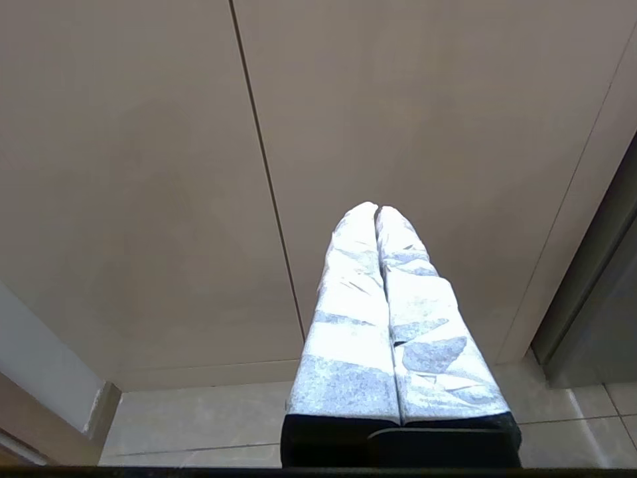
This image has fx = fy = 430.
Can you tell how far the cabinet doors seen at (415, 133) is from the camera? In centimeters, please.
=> I'd estimate 59.7 centimeters.
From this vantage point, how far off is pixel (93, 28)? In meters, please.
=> It's about 0.490 meters away.
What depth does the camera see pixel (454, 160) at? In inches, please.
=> 24.9 inches, roughly.
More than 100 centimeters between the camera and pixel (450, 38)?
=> no
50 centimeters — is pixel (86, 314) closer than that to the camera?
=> no
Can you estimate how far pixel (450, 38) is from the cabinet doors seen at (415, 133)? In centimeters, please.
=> Roughly 12.9 centimeters in a straight line.
